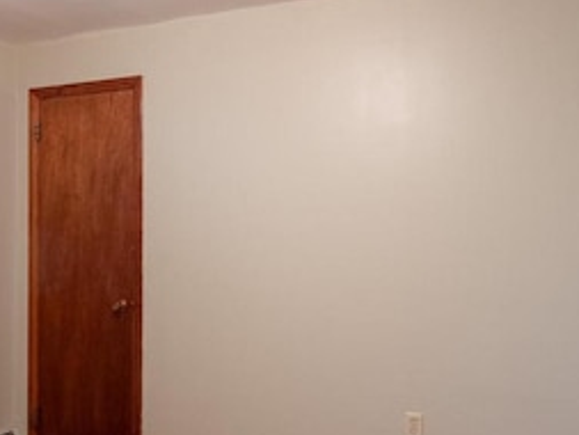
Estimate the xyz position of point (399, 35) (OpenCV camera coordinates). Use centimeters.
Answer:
(47, -78, 345)

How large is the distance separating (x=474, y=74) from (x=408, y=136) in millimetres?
360

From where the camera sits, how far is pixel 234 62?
3746 millimetres

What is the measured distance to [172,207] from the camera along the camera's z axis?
382 cm

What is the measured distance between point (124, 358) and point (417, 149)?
72.9 inches

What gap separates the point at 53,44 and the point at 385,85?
6.35 ft

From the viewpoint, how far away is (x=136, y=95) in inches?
155

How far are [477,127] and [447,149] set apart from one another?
0.15 metres

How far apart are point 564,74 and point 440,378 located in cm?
134

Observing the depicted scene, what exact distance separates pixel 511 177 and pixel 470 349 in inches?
29.1

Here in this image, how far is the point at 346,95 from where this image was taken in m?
3.52

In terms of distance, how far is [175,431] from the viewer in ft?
12.3

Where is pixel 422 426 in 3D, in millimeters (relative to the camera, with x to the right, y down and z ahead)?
(587, 942, 3269)

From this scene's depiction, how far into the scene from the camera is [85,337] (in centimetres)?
396

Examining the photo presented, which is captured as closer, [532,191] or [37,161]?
[532,191]

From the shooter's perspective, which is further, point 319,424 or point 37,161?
point 37,161

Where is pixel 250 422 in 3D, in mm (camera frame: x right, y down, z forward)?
(-198, 1031, 3586)

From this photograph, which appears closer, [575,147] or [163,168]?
[575,147]

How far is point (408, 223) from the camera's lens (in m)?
3.36

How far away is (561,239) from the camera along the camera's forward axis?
312cm

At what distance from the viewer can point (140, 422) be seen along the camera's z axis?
3809 mm
